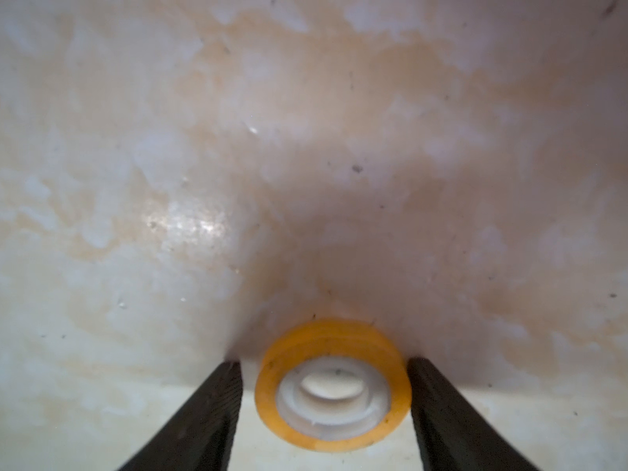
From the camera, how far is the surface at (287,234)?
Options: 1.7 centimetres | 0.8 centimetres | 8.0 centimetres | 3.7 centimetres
8.0 centimetres
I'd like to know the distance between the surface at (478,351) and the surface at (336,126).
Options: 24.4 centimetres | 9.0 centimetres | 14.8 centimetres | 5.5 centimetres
9.0 centimetres
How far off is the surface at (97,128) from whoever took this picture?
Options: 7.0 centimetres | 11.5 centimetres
7.0 centimetres
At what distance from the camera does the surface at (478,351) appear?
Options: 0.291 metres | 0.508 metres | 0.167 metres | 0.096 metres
0.096 metres
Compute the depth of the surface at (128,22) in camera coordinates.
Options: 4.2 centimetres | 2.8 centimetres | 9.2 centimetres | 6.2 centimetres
6.2 centimetres
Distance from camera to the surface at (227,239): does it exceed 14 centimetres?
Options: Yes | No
No
